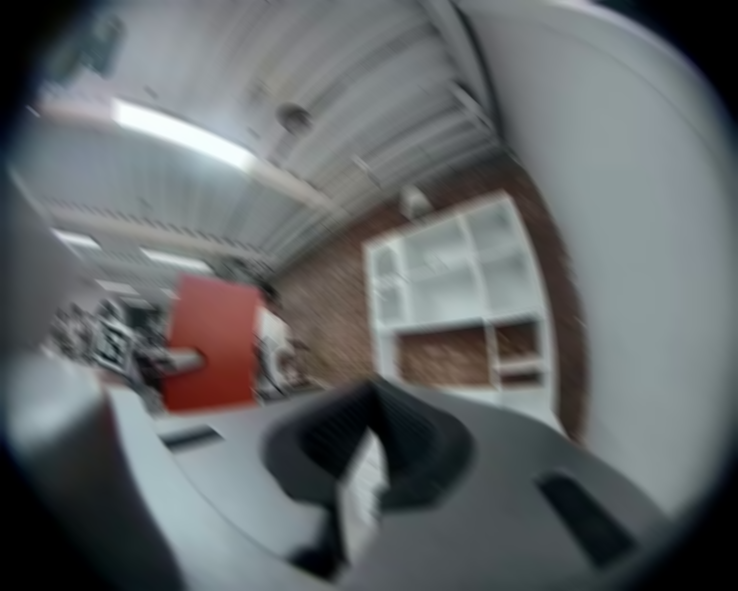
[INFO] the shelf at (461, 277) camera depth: 110 cm
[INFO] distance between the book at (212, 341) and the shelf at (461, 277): 125 cm
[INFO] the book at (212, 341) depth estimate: 25 cm
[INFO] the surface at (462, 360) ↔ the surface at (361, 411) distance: 124 cm
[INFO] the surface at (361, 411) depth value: 9 cm
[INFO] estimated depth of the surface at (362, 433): 9 cm
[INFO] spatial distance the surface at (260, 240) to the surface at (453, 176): 307 cm
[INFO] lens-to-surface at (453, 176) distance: 126 cm
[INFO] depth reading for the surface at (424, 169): 127 cm
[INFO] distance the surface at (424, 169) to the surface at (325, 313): 181 cm
